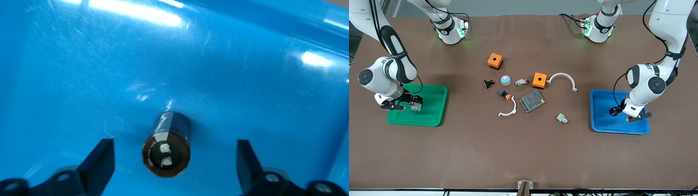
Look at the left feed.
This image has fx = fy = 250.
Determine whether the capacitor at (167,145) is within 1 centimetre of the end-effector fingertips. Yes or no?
No
